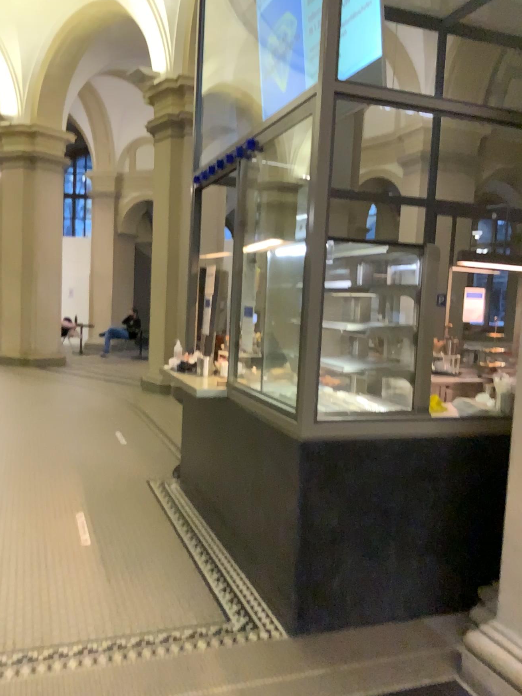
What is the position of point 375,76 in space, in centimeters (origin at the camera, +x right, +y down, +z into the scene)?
(57, -137, 321)

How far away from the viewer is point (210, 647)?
281 cm

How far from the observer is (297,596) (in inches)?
119

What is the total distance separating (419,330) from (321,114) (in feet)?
3.91

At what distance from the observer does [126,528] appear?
4168 millimetres

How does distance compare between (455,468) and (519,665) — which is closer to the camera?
(519,665)

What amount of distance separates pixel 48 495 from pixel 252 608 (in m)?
2.14

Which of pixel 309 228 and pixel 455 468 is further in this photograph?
pixel 455 468

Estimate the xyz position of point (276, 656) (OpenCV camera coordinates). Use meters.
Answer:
(0.07, 1.34, 2.76)

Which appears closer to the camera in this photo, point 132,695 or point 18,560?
point 132,695

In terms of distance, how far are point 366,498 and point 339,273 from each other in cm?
141

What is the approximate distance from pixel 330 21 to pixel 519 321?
1544mm

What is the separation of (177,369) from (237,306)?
0.65 meters

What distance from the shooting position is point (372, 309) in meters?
3.83

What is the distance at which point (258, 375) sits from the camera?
3946 mm

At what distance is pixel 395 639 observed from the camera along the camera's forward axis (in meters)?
2.96

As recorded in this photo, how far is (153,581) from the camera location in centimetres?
342

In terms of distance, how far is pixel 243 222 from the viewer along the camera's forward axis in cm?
395

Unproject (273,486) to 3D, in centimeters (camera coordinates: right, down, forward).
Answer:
(6, 68, 316)

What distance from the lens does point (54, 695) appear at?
7.96 feet

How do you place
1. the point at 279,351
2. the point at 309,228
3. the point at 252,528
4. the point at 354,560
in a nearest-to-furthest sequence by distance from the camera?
1. the point at 309,228
2. the point at 354,560
3. the point at 252,528
4. the point at 279,351

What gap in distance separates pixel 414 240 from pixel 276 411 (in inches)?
44.4

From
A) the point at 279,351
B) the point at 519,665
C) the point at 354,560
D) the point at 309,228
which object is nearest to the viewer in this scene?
the point at 519,665
